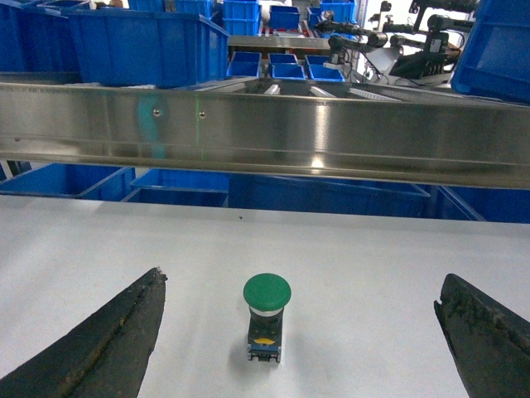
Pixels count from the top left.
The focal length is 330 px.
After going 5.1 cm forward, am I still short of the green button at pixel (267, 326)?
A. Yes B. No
A.
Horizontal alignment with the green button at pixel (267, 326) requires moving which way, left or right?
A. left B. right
A.
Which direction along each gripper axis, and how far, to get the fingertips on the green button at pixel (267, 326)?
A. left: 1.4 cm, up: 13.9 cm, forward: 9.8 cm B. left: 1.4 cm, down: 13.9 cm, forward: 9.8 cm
B.
